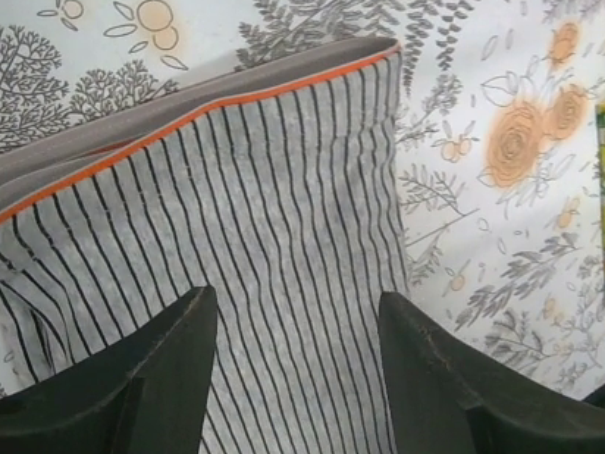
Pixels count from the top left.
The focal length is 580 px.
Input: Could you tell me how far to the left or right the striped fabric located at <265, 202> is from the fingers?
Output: Left: 0.5 in.
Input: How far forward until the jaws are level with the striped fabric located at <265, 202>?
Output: 2.5 in.
